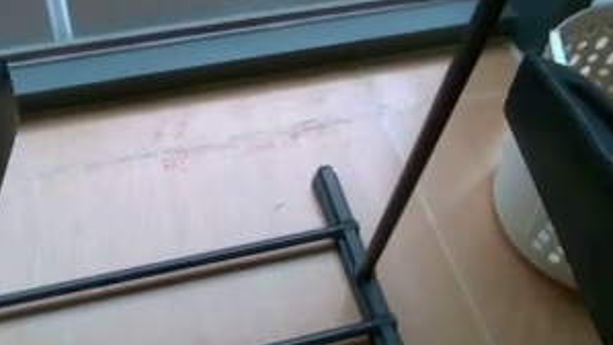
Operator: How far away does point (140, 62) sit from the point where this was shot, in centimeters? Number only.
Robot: 118.0
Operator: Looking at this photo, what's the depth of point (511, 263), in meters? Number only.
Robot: 1.123
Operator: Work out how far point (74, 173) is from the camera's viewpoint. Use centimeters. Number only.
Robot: 109.9
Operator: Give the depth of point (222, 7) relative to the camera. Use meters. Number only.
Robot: 1.214
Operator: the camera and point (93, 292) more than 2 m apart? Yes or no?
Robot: No
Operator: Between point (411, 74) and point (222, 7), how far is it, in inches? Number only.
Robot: 15.4
